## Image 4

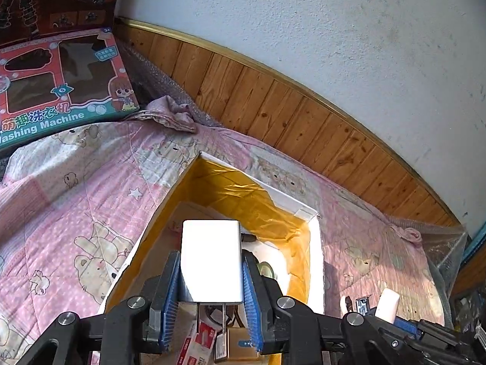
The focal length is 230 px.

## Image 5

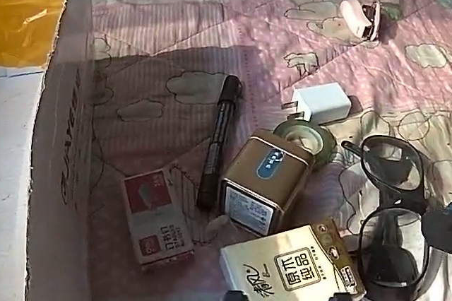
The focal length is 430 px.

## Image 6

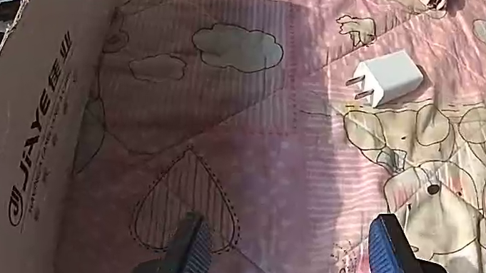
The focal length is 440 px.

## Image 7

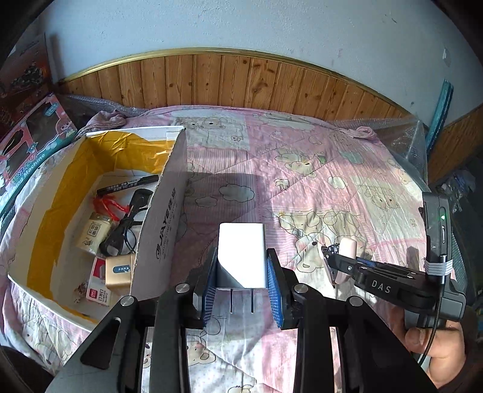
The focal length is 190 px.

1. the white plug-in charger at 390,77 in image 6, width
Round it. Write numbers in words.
four centimetres
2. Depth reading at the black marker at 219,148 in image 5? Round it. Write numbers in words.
thirty-three centimetres
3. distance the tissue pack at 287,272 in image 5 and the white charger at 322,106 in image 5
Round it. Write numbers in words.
seventeen centimetres
